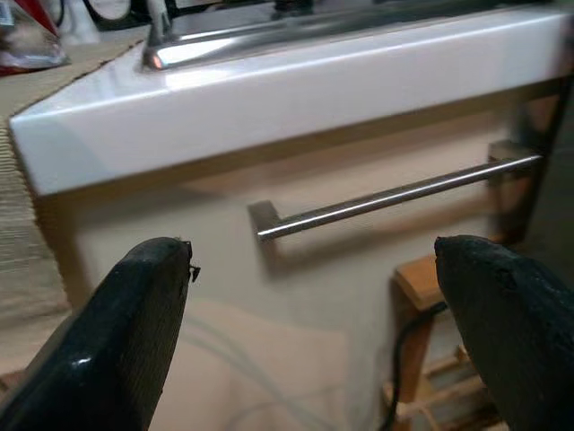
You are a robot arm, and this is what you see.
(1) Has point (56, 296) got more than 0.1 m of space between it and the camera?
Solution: Yes
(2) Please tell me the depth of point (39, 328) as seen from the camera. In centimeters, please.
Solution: 19.1 cm
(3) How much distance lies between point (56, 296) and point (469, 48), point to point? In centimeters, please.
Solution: 26.0 cm
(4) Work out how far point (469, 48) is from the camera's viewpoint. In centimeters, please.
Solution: 20.3 cm
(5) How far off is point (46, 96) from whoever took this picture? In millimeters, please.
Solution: 170 mm
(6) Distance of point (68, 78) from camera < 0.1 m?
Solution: No
